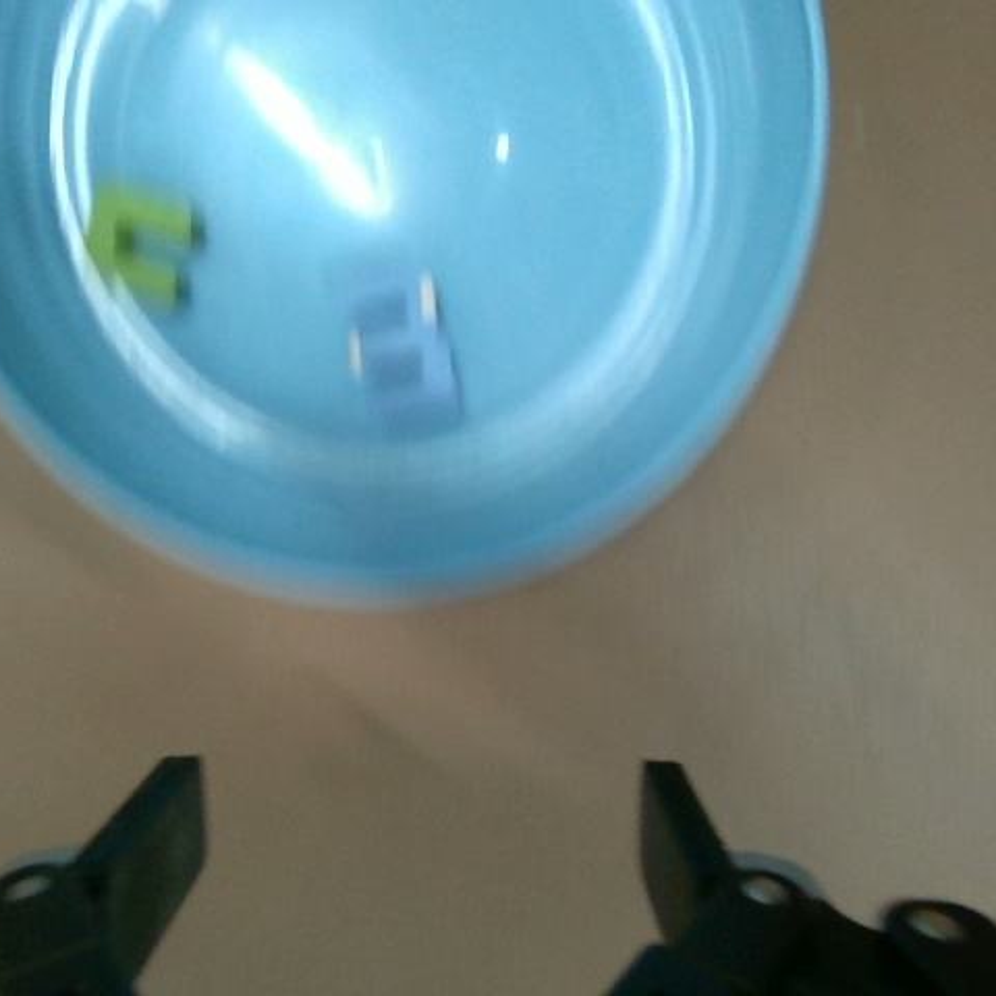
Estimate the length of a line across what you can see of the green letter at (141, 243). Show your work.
Real size ~ 2.3 cm
Opposite edges: (129, 289), (154, 195)
Size in the image = sqrt((154 - 129)**2 + (289 - 195)**2) = 97 px
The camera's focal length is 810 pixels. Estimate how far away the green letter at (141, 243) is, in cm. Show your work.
Depth = focal length * real size / size in the image = 810 * 2.3 / 97 = 19.2 cm
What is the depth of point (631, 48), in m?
0.186
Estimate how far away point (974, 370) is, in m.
0.211
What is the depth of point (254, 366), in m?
0.201
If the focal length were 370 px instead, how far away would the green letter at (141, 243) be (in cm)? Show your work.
Depth = focal length * real size / size in the image = 370 * 2.3 / 97 = 8.8 cm
